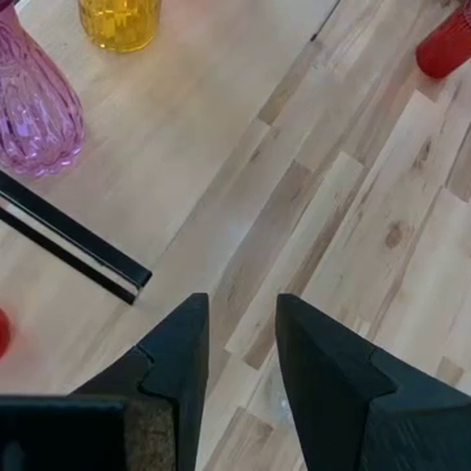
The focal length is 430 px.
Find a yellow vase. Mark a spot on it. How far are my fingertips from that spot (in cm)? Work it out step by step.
Where the fingertips would meet: pixel (248, 313), depth ≈ 11.0 cm
Yellow vase: pixel (118, 20), depth ≈ 30.2 cm
Forward = object depth - fingertip depth = 30.2 - 11.0 = 19.2 cm
Right of the fingertips ≈ -7.5 cm
Down from the fingertips ≈ -17.6 cm
Straight-line distance = sqrt(forward^2 + right^2 + down^2) = sqrt(19.2^2 + (-7.5)^2 + (-17.6)^2) = 27.1 cm
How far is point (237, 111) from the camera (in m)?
0.340
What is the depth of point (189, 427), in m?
0.070
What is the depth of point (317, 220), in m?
0.496
